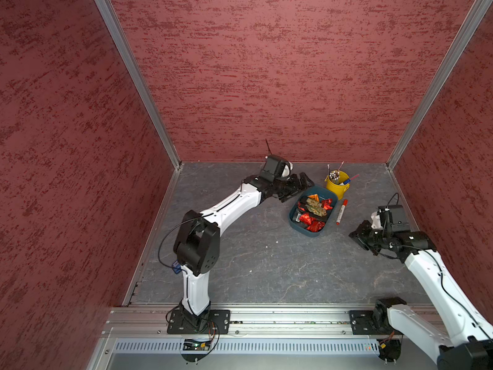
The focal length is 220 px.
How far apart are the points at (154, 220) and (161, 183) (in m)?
0.183
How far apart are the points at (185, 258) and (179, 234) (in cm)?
5.5
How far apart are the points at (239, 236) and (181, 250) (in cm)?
44.8
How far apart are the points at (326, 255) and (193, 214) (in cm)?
60.3
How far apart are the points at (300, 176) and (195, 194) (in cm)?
57.3
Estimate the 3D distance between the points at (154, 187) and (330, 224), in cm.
83.4
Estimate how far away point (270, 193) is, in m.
0.686
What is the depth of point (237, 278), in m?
0.849
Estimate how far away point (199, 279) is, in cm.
54.7
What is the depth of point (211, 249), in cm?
50.0
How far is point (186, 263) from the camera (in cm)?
52.4
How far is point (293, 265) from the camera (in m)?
0.883
